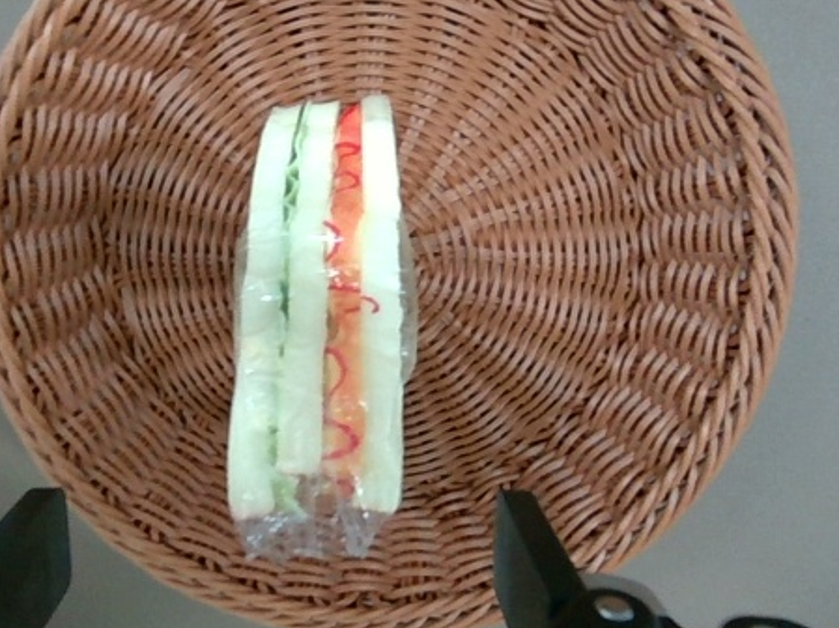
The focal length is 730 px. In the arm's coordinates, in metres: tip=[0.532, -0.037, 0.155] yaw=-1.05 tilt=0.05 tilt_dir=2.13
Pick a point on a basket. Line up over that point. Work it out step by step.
Basket: pixel (595, 161)
Where the gripper would land: (300, 445)
Error right in the picture ≈ 0.106 m
Error up in the picture ≈ 0.073 m
Picture right, in the arm's axes = (cos(yaw), sin(yaw)) = (cos(-1.05), sin(-1.05)) = (0.498, -0.867)
Picture up, in the arm's axes = (-sin(yaw), cos(yaw)) = (0.867, 0.498)
Move = error right × picture right + error up × picture up = 0.106 × (0.498, -0.867) + 0.073 × (0.867, 0.498) = (0.116, -0.056) m
Target = tip + move = (0.532, -0.037) + (0.116, -0.056) = (0.648, -0.093) m
Length of the move = √(0.116² + (-0.056)²) = 0.129 m
Lined up before the move (within 0.02 m)? 0.129 ≥ 0.02, so no
